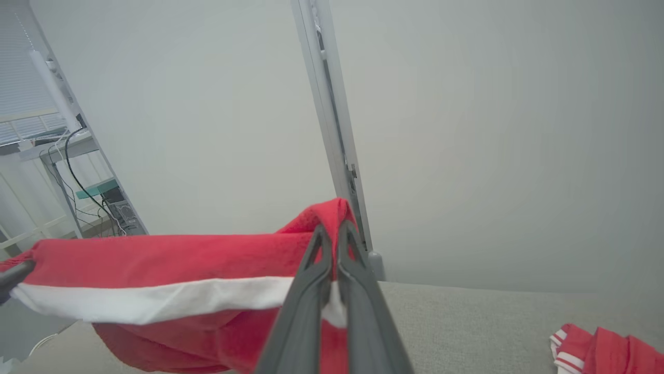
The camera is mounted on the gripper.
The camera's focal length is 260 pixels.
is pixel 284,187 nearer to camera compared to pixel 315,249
No
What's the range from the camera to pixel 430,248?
Roughly 0.654 m
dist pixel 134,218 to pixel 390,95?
Roughly 1.506 m
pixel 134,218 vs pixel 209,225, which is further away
Pixel 134,218
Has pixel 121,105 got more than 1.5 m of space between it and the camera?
No
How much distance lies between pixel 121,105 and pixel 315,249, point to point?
Roughly 1.110 m
